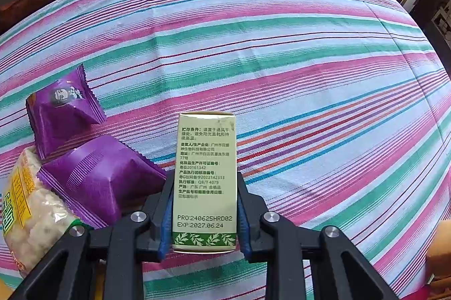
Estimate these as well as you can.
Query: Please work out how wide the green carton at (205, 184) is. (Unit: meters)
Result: Probably around 0.030 meters.
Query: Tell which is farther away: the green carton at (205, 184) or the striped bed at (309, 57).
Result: The striped bed lies farther out.
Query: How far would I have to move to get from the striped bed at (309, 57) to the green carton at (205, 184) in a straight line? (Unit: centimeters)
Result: ~14.6 centimeters
